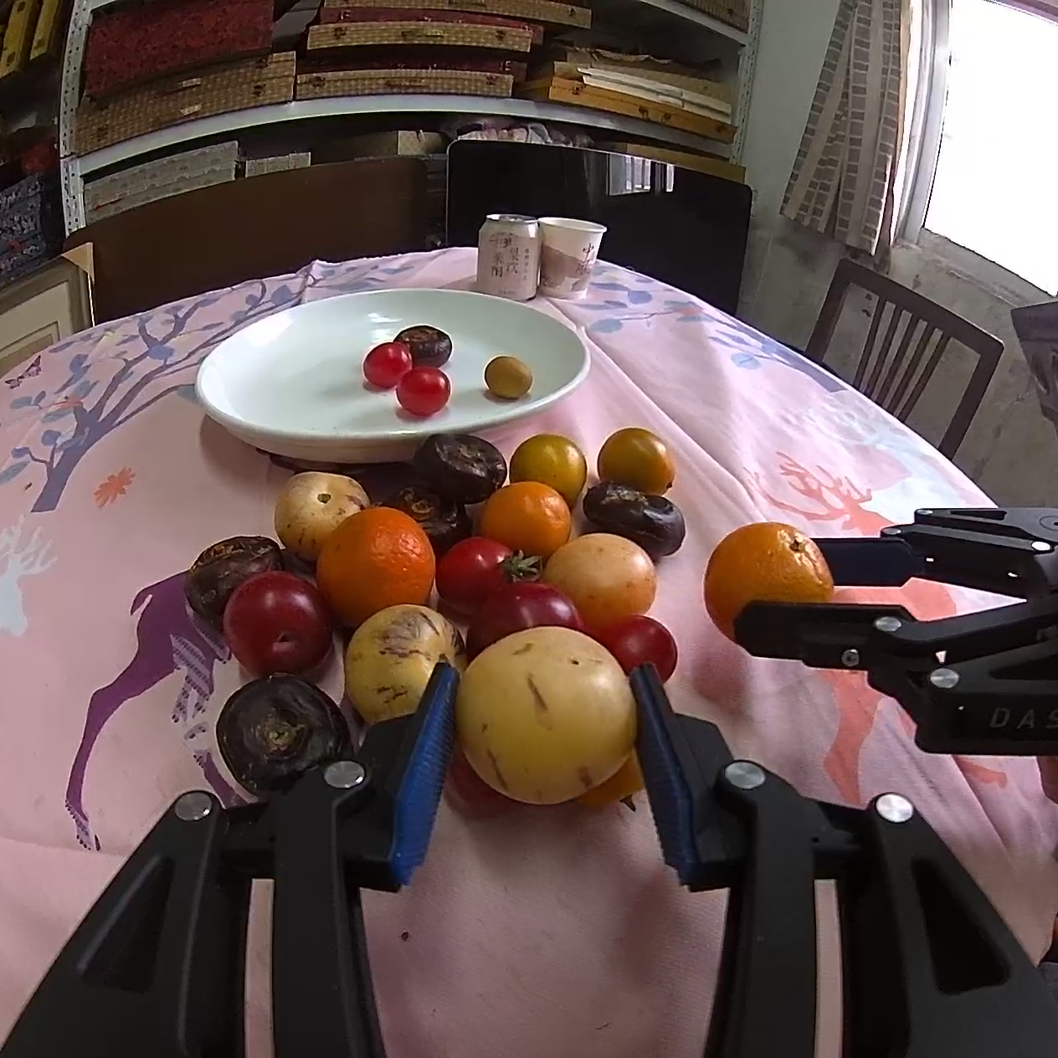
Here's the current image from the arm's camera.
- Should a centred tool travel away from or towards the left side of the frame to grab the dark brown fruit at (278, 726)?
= towards
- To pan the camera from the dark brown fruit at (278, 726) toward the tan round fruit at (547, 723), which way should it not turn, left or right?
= left
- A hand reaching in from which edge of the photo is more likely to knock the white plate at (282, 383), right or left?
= left
